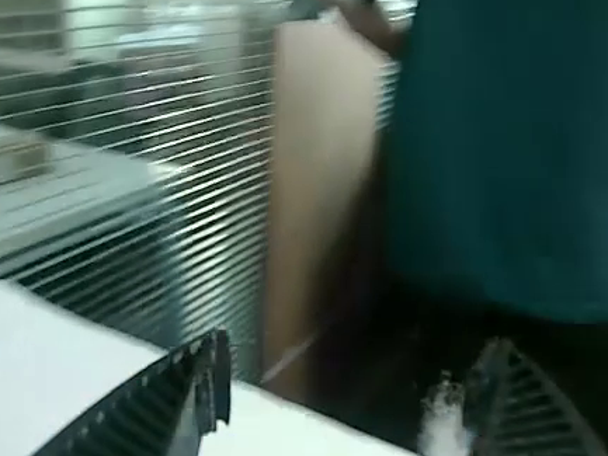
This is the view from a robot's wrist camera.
In this image, which is closer: the spot at (587, 265) or the spot at (13, 223)? Format: JSON

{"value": "spot at (587, 265)"}

How far is the spot at (186, 94) from where the picture was taken in inches? Format: JSON

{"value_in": 40.3}

I want to know how far the spot at (288, 431) is from the camera. Report lengths in inches. Format: JSON

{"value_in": 18.9}

How far away does the spot at (333, 148) sit from the point where this was shot in inches? Format: JSON

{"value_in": 55.5}

Which of the spot at (367, 59) and the spot at (575, 340) is at the front, depth-wise? Format: JSON

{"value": "spot at (575, 340)"}

How far apart are the spot at (333, 148) and the spot at (186, 94) in real space, point to point in inches? Format: JSON

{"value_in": 18.3}

